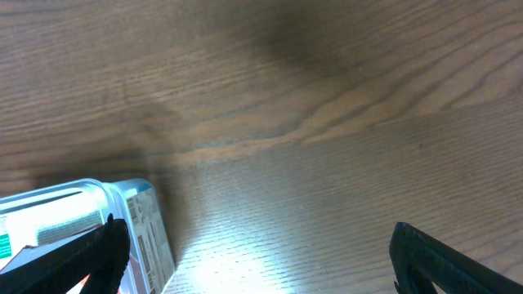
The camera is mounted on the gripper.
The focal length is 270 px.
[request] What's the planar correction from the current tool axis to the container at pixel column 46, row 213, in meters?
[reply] 0.178 metres to the left, then 0.071 metres down
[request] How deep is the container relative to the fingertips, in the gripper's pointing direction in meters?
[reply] 0.102 metres
